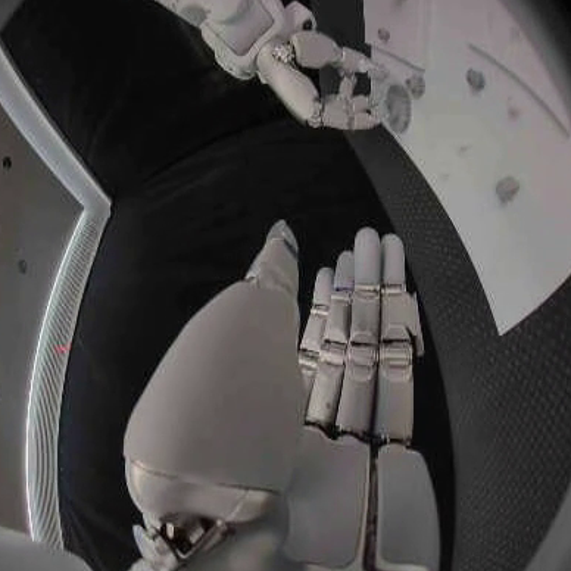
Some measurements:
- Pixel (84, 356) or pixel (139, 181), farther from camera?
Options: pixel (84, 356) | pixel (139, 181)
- pixel (139, 181)
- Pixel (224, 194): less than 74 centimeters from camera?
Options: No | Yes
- No
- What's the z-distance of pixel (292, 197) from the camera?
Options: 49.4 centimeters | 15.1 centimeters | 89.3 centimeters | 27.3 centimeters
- 89.3 centimeters
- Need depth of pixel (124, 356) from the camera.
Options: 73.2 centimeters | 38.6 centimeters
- 73.2 centimeters
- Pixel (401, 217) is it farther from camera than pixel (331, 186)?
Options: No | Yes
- No
